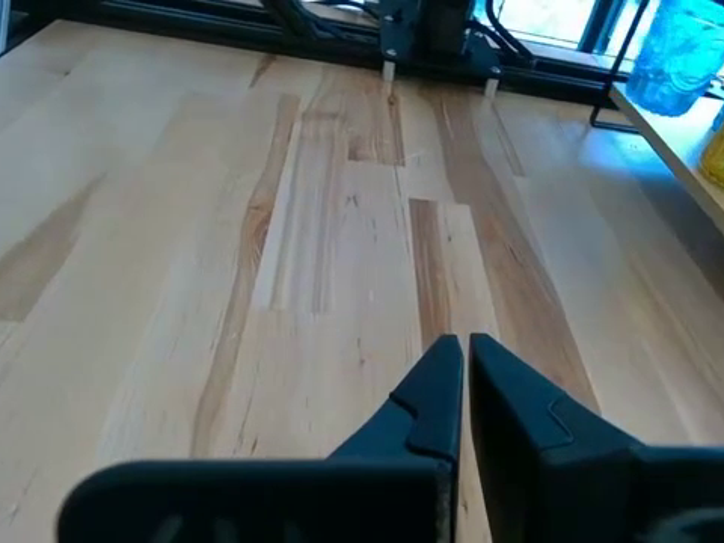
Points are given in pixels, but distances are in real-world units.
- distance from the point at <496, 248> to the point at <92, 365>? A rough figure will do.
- 230 mm
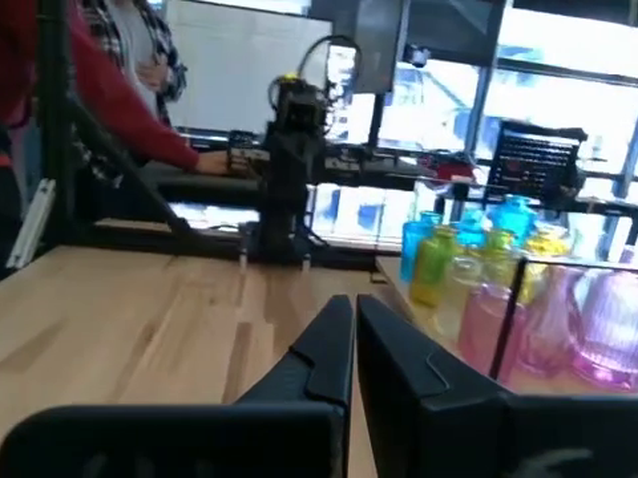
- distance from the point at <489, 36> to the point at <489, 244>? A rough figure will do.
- 3382 mm
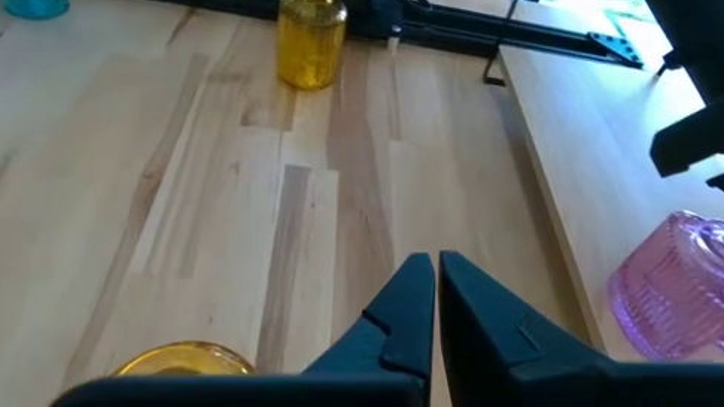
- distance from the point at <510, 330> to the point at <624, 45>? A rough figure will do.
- 679 mm
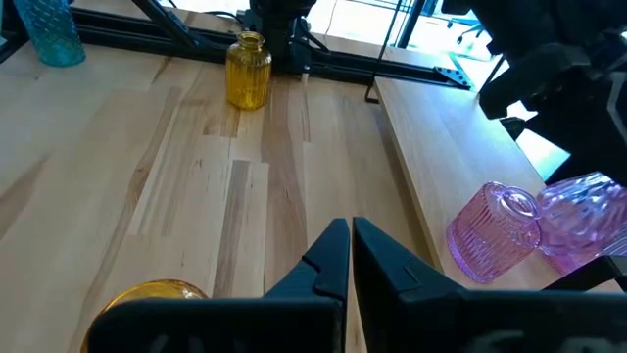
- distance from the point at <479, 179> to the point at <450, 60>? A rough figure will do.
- 411 mm
